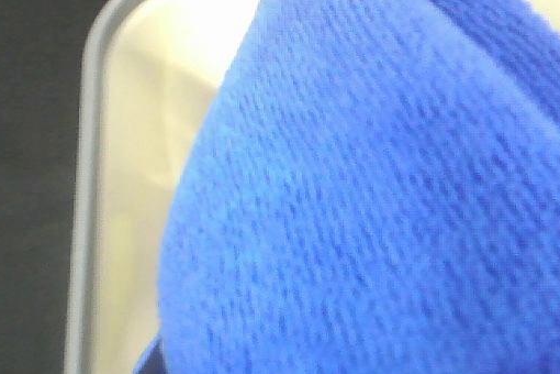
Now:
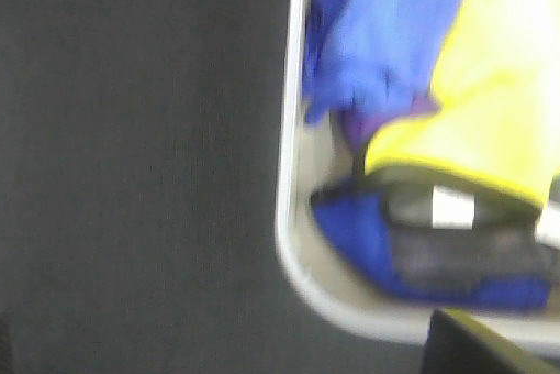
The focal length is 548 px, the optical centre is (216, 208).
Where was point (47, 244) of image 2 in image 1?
out of view
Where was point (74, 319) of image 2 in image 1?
out of view
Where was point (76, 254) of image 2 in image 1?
out of view
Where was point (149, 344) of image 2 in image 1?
out of view
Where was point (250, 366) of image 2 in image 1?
out of view
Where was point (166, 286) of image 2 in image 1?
out of view
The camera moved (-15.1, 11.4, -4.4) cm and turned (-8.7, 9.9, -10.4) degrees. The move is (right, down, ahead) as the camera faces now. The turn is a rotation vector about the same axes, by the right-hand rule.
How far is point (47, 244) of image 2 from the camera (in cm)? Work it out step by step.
Match in image 1: out of view, so can't triangulate
Depth by eye ~ 46.8 cm
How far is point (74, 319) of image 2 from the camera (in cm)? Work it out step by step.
Match in image 1: out of view, so can't triangulate
Depth by eye ~ 45.2 cm
